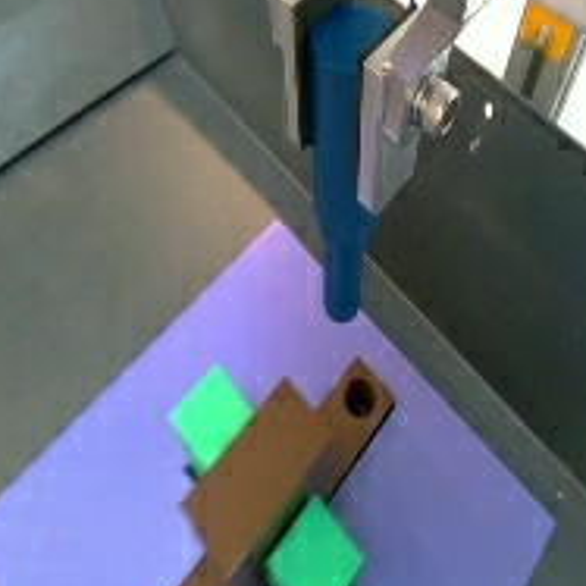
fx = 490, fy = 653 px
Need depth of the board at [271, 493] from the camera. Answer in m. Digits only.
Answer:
0.205
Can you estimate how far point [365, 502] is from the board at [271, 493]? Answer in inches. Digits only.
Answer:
3.7
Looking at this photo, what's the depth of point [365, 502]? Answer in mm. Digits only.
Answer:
280
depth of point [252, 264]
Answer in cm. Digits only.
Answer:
34.6
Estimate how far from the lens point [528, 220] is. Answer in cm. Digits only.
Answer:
30.1
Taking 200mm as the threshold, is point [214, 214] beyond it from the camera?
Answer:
yes
